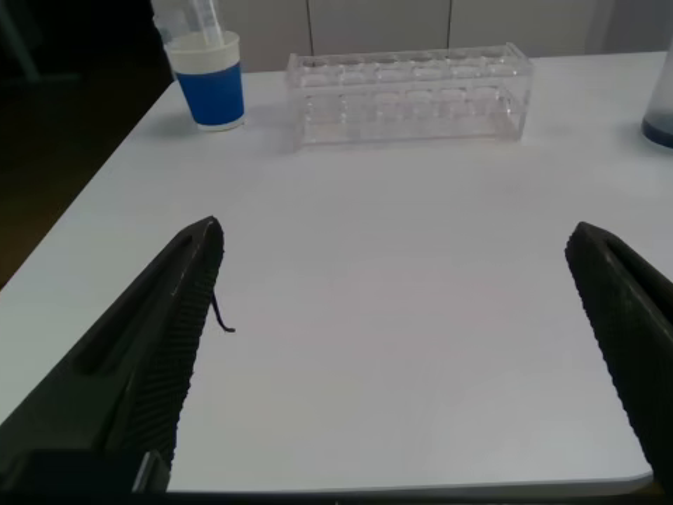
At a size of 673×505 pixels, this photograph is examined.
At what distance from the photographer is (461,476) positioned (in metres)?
0.213

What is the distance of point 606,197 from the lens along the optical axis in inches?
14.77

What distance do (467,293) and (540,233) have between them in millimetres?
91

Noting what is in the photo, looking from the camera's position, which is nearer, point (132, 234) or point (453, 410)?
point (453, 410)

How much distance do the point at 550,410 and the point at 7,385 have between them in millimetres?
310

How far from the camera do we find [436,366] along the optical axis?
26.0cm

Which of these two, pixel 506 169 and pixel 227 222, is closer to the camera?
pixel 227 222

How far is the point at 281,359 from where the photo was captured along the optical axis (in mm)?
273

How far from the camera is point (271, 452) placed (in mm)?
230

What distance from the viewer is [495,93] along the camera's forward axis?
0.444 metres

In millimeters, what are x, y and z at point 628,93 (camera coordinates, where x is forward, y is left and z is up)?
(530, -353, 192)

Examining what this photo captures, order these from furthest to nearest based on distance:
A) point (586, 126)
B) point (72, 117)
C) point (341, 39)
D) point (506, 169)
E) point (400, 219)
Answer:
1. point (72, 117)
2. point (341, 39)
3. point (586, 126)
4. point (506, 169)
5. point (400, 219)

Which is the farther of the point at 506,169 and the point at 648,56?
the point at 648,56

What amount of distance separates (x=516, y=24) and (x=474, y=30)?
0.127 meters

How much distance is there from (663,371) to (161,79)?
3.236 m

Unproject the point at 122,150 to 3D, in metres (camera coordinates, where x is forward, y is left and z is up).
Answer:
(0.499, 0.232, 0.111)

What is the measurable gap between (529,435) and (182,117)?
50.6cm

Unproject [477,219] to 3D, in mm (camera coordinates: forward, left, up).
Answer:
(364, -115, 27)

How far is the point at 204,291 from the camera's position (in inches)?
4.17

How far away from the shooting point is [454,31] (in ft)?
4.184

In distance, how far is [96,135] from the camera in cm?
235.3

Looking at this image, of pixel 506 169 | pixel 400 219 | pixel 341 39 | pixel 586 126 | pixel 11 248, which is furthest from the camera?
pixel 11 248

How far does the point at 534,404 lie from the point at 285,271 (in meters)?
0.184
